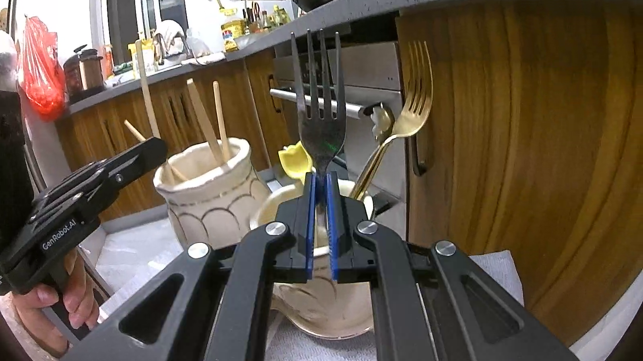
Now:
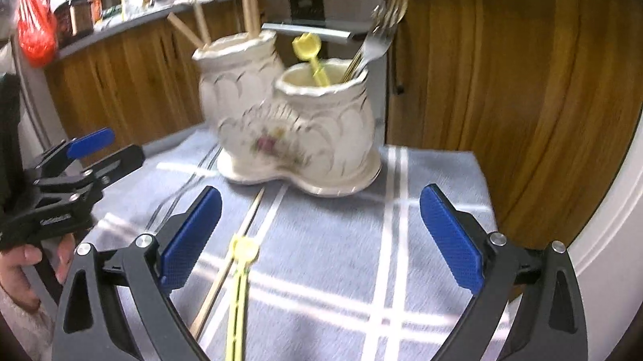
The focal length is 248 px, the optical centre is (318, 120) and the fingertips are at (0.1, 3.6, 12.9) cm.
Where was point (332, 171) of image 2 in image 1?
[328, 320]
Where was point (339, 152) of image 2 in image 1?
[333, 310]
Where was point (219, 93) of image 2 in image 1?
[185, 230]
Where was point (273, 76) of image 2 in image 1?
[249, 211]
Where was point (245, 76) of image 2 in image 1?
[212, 215]
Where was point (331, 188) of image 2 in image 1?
[330, 333]
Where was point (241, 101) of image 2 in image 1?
[211, 242]
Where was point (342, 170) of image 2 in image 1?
[341, 317]
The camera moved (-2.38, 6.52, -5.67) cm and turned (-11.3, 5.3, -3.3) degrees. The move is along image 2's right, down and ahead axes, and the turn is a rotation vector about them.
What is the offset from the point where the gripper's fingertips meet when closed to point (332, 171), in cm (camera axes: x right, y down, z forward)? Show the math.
Match in image 1: (328, 320)
Lens distortion: too large to triangulate
Depth by eye ≈ 21.1 cm
Right of the camera = (x − centre x) × depth ÷ focal length = (332 − 318) × 21.1 ÷ 248 = 1.2 cm
Down from the camera = (y − centre y) × depth ÷ focal length = (171 − 120) × 21.1 ÷ 248 = 4.3 cm
Offset = (right, down, depth) − fingertips = (1.2, 4.3, 21.1) − (0.1, 3.6, 12.9) = (1.1, 0.7, 8.2) cm
Would the fingertips close on that exact spot? no
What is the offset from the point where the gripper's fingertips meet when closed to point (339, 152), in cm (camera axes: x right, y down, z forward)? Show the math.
Match in image 1: (333, 310)
Lens distortion: too large to triangulate
Depth by eye ≈ 20.0 cm
Right of the camera = (x − centre x) × depth ÷ focal length = (339 − 318) × 20.0 ÷ 248 = 1.7 cm
Down from the camera = (y − centre y) × depth ÷ focal length = (152 − 120) × 20.0 ÷ 248 = 2.6 cm
Offset = (right, down, depth) − fingertips = (1.7, 2.6, 20.0) − (0.1, 3.6, 12.9) = (1.6, -1.0, 7.1) cm
Would the fingertips close on that exact spot? no
